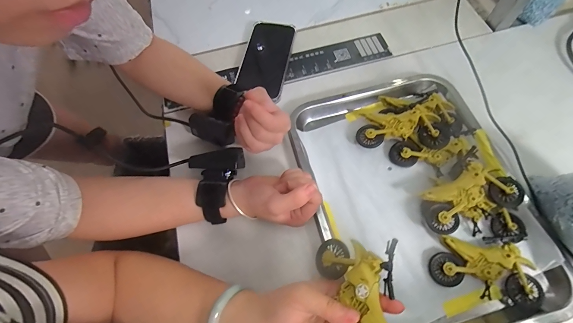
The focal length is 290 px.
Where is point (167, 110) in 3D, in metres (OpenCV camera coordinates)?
(-0.196, -0.083, 0.482)

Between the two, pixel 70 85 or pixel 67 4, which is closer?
pixel 67 4

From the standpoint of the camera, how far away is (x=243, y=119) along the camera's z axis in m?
0.357

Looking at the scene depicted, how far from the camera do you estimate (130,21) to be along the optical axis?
1.347 feet

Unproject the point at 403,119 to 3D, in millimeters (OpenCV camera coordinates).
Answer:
(163, -58, 408)

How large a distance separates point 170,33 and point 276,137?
1.430ft

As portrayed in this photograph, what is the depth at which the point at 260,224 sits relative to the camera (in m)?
0.388

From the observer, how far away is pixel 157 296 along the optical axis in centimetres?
32.3

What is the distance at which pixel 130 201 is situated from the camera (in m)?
0.354

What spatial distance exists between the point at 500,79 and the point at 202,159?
486mm

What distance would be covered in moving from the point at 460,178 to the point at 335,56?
283 millimetres

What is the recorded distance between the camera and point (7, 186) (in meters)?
0.279

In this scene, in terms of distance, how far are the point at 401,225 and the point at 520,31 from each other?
1.425ft

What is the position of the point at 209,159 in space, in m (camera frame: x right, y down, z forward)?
(-0.104, -0.003, 0.394)

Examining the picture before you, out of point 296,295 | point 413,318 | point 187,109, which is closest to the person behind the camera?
point 296,295

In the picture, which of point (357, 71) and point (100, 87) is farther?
point (100, 87)

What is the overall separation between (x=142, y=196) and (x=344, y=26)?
46.6 cm

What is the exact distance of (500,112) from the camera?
0.454 metres

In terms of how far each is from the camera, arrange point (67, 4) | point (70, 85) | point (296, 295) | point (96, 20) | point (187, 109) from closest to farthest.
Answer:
point (67, 4) < point (296, 295) < point (96, 20) < point (187, 109) < point (70, 85)

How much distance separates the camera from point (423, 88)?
1.516ft

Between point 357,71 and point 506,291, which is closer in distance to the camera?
point 506,291

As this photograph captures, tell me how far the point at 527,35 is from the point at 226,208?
59.3 centimetres

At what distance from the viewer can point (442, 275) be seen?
1.123 ft
